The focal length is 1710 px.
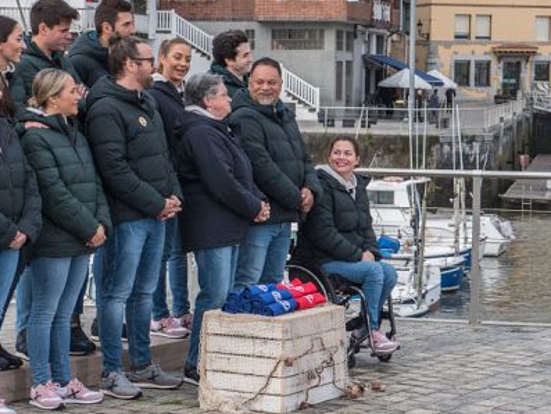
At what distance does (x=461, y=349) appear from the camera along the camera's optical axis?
10866 mm

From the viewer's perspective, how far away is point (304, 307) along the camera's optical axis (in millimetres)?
9037

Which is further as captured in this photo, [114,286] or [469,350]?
[469,350]

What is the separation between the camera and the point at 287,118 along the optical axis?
9848mm

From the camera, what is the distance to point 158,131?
890cm

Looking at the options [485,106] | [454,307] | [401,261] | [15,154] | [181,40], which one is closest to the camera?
[15,154]

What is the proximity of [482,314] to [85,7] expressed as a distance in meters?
44.9

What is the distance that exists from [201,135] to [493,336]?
3227 mm

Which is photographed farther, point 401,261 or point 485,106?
point 485,106

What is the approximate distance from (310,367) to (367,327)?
4.39 ft

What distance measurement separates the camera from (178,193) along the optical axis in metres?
9.02

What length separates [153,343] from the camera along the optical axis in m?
9.85

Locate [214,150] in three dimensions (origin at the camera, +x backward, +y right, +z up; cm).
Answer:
(-913, -33, 30)

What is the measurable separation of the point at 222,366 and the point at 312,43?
50.7m

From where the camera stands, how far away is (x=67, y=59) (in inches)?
375

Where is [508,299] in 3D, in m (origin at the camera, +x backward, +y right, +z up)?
(-19.24, 2.62, -1.04)

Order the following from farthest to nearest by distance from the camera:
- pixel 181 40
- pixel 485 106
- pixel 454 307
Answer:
1. pixel 485 106
2. pixel 454 307
3. pixel 181 40

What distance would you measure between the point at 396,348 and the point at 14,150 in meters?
3.07

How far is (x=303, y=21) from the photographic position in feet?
191

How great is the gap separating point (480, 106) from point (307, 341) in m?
66.7

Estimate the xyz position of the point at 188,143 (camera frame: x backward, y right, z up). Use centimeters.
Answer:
(-920, -47, 34)

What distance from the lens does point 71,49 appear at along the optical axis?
9.85 metres

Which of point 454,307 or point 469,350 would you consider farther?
point 454,307
